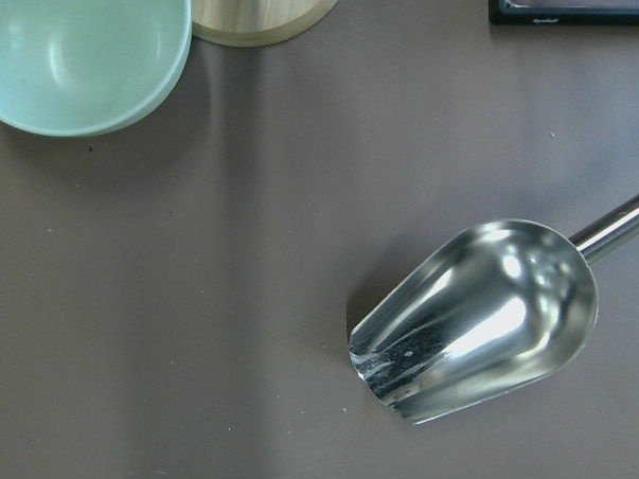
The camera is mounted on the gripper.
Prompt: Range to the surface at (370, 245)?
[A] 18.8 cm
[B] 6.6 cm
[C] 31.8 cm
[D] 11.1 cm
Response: C

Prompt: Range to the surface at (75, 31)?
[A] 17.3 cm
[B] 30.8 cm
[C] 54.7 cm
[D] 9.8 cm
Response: B

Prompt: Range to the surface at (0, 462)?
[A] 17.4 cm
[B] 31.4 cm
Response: B

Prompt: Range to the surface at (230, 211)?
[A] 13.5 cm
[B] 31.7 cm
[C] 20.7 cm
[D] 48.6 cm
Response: B

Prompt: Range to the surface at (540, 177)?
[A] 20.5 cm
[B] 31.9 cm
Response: B

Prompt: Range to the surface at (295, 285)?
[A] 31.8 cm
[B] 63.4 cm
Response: A

